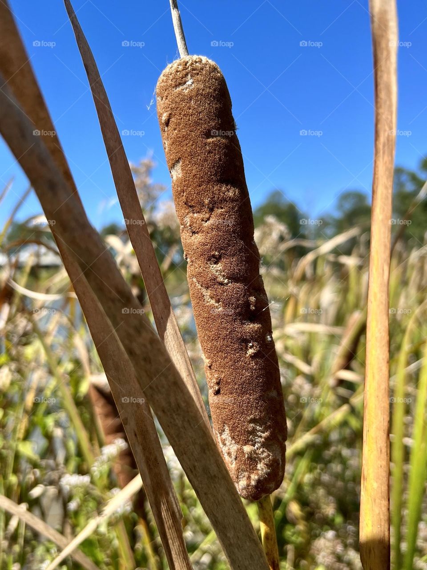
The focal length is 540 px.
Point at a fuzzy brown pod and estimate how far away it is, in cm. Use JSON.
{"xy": [225, 271], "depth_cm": 19.0}
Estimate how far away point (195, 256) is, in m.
0.194
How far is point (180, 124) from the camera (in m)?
0.188
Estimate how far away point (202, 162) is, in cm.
18.6
